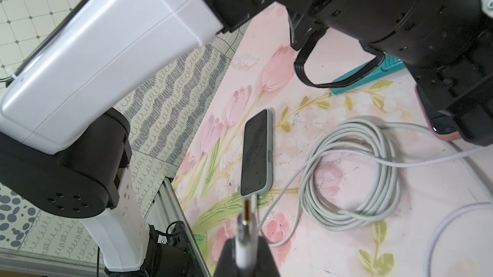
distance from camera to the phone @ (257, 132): 49.0 cm
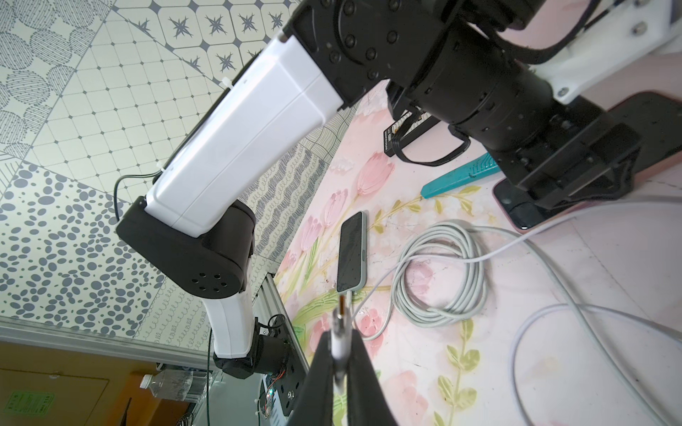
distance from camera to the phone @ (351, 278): 43.0 cm
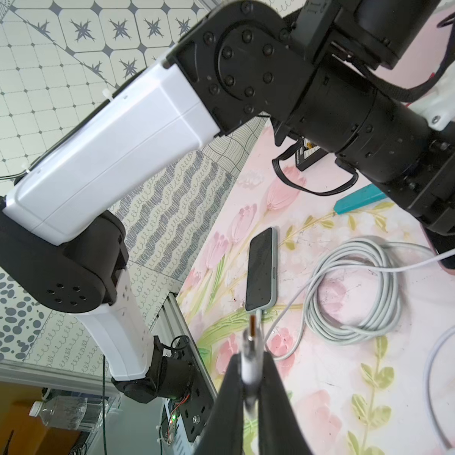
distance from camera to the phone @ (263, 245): 50.1 cm
